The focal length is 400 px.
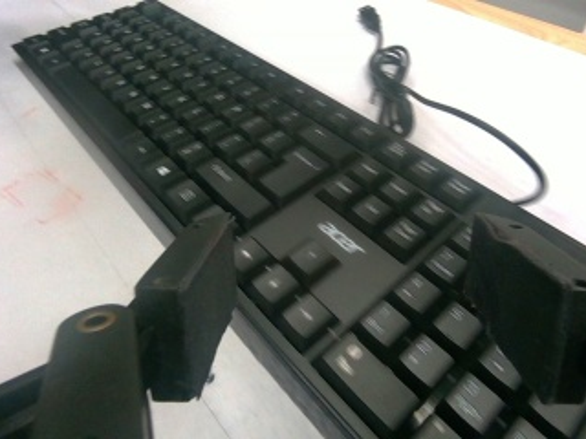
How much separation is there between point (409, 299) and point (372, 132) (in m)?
0.103

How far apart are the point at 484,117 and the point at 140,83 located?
233mm

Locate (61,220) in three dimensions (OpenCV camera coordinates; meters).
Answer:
(-0.120, 0.001, 0.214)

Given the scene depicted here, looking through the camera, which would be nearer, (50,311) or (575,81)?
(50,311)

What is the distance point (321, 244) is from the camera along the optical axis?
173 millimetres

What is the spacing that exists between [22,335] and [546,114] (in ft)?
1.076

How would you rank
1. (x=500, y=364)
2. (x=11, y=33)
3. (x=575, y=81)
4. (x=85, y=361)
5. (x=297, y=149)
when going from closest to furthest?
(x=85, y=361) < (x=500, y=364) < (x=297, y=149) < (x=575, y=81) < (x=11, y=33)

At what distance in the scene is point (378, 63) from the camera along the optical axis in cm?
30.5

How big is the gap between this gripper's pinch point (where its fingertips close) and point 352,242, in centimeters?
6.4

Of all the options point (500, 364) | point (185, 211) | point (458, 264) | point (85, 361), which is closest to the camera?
point (85, 361)

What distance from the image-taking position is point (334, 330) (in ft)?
0.486

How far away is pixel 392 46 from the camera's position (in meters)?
0.311

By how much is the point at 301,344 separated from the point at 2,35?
0.407m

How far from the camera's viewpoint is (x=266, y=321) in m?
0.152

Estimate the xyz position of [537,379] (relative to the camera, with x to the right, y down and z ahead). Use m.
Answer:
(0.047, 0.031, 0.073)

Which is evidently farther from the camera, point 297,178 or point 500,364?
point 297,178

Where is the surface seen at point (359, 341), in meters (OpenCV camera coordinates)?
(0.025, 0.044, 0.144)

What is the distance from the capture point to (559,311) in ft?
0.220

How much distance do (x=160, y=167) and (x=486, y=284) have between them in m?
0.170

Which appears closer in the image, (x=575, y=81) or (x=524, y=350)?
(x=524, y=350)

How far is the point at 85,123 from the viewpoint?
0.248m

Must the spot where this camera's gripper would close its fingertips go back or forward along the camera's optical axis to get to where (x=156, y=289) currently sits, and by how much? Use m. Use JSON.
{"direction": "back", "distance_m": 0.042}

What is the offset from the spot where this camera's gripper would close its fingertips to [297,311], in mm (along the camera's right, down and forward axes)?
(-14, 29, 39)

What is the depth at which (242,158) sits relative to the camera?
209 mm

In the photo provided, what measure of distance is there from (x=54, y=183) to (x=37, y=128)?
0.210ft

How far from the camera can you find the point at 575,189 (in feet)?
0.705

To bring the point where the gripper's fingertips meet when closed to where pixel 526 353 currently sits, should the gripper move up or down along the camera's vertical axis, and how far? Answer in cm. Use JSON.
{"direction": "down", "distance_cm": 2.0}
